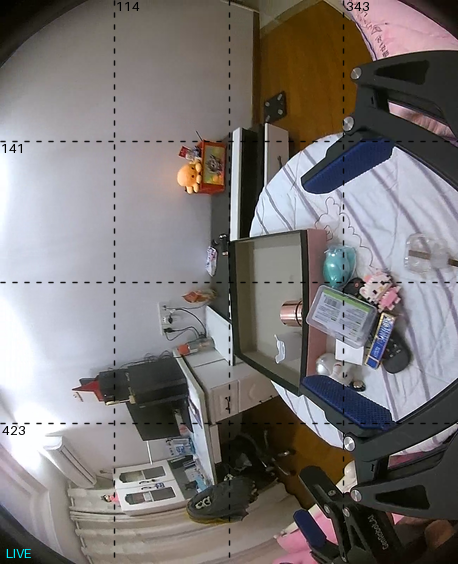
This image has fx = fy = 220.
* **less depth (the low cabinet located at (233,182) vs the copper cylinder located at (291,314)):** The copper cylinder
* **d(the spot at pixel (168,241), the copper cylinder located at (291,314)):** 1191 millimetres
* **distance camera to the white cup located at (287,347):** 366 millimetres
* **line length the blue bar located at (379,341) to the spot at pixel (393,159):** 240 millimetres
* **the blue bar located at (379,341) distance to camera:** 235 millimetres
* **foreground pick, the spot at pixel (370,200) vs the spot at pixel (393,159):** The spot at pixel (393,159)
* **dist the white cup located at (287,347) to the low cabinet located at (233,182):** 1053 millimetres
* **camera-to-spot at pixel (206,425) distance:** 1160 millimetres
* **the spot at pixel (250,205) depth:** 1176 millimetres
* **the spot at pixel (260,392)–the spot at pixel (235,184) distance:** 1310 millimetres
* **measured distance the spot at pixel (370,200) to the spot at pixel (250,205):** 999 millimetres
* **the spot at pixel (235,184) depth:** 1123 millimetres
